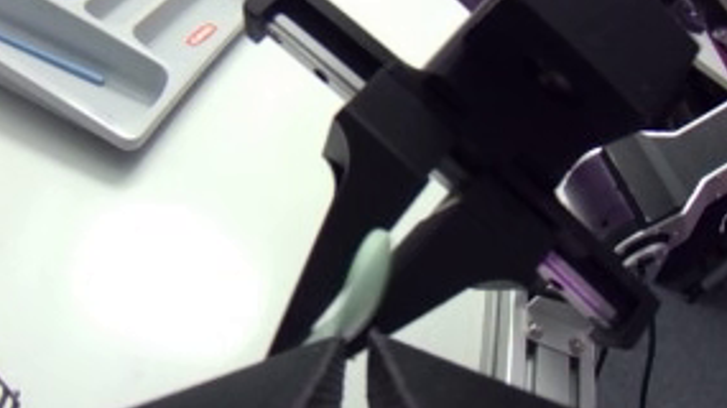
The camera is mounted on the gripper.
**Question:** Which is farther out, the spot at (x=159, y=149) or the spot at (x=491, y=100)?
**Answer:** the spot at (x=159, y=149)

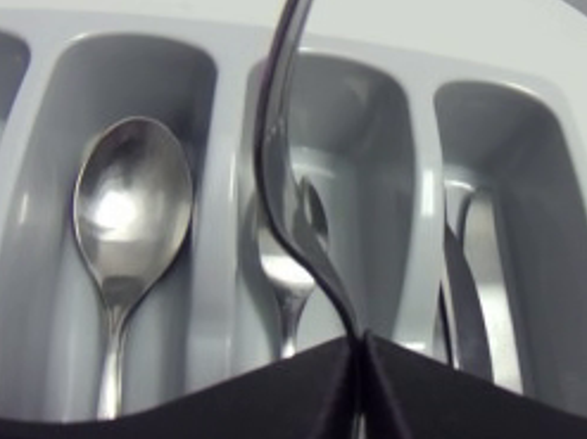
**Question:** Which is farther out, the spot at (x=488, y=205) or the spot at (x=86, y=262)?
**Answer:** the spot at (x=488, y=205)

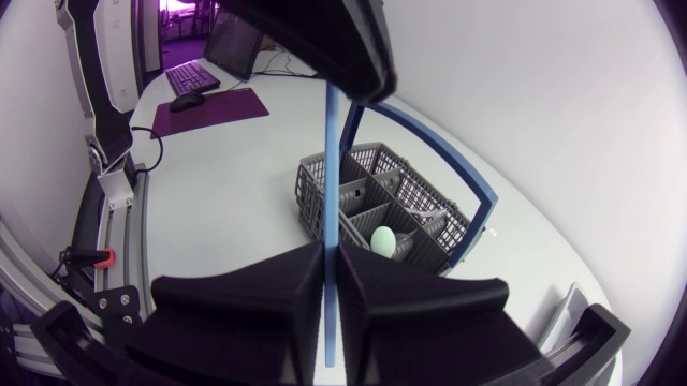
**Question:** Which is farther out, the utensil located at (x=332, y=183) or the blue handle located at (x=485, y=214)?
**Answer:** the blue handle

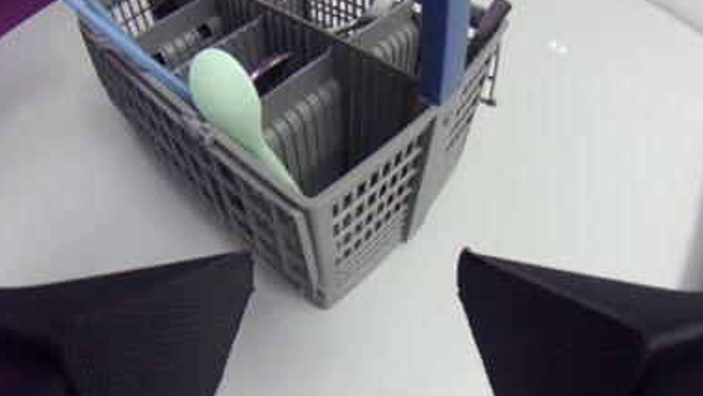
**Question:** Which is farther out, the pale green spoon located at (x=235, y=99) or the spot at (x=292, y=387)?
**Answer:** the spot at (x=292, y=387)

